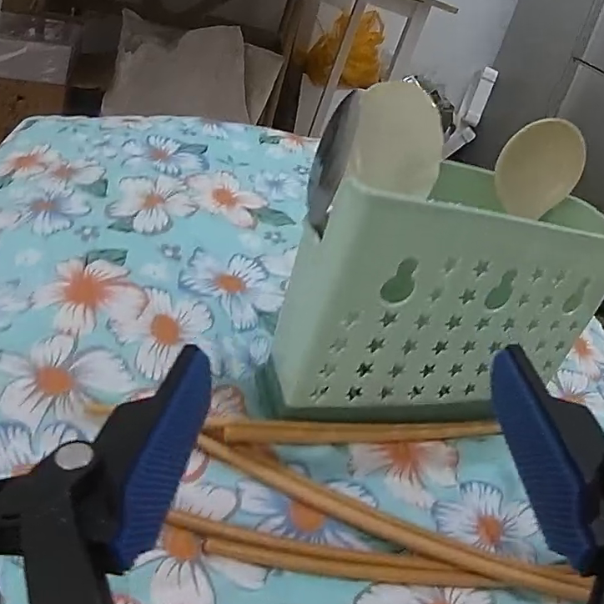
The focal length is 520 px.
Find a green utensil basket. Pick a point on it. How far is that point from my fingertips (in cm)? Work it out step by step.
Where the fingertips would meet: pixel (344, 365), depth ≈ 13.1 cm
Green utensil basket: pixel (397, 314), depth ≈ 23.1 cm
Forward = object depth - fingertip depth = 23.1 - 13.1 = 10.0 cm
Right of the fingertips ≈ 2.4 cm
Down from the fingertips ≈ 0.3 cm
Straight-line distance = sqrt(forward^2 + right^2 + down^2) = sqrt(10.0^2 + 2.4^2 + 0.3^2) = 10.3 cm
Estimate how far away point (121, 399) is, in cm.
21.1
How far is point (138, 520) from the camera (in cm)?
6.4
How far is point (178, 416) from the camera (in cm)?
8.6
